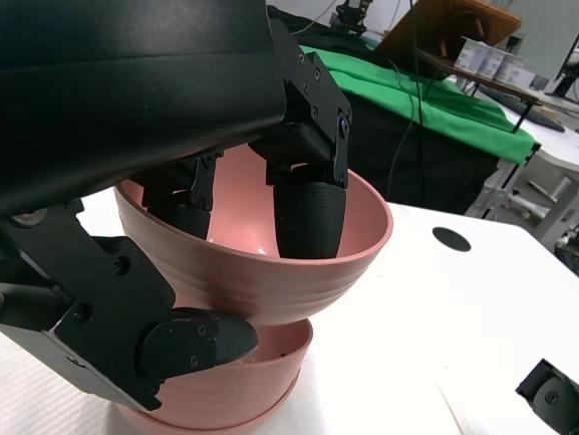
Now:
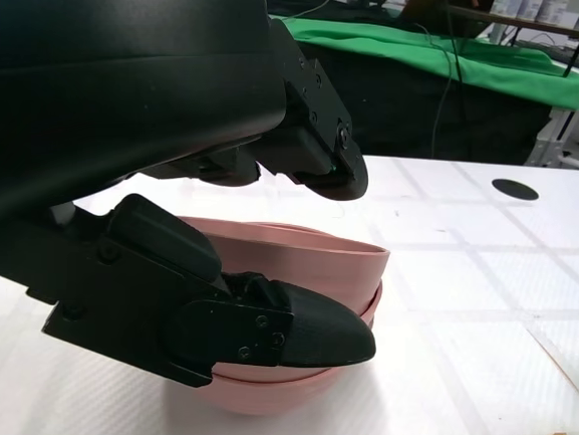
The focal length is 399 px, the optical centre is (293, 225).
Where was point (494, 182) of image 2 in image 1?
[434, 230]
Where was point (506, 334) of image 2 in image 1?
[416, 381]
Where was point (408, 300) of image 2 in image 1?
[336, 343]
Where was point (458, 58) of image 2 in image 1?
[421, 103]
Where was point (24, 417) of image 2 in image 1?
out of view
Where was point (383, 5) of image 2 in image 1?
[363, 34]
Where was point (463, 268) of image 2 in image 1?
[390, 315]
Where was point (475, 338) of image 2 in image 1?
[388, 383]
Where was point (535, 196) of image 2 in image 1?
[467, 247]
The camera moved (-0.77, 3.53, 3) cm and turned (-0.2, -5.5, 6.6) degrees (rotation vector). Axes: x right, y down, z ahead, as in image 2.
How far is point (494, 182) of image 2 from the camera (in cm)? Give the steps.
Match in image 1: (434, 230)
Lens distortion: small
Corrected for the turn = (434, 230) rotated by (0.2, 5.5, -6.6) degrees = (478, 210)
Parallax in y = 210 - 182 = 28 px
Pixels from centre = 210 - 225 = -15 px
Depth = (focal length * move down - pixels from centre * move ahead) / parallax = (399 * 3.53 - (-15) * 3) / 28 = (1408.47 - (-45)) / 28 = 1453.47 / 28 = 51.9 cm
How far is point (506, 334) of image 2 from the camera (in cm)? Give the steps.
Match in image 1: (416, 381)
Lens distortion: small
Corrected for the turn = (416, 381) rotated by (0.2, 5.5, -6.6) degrees = (477, 367)
Parallax in y = 367 - 334 = 33 px
Pixels from centre = 367 - 225 = 142 px
Depth = (focal length * move down - pixels from centre * move ahead) / parallax = (399 * 3.53 - 142 * 3) / 33 = (1408.47 - 426) / 33 = 982.47 / 33 = 29.8 cm
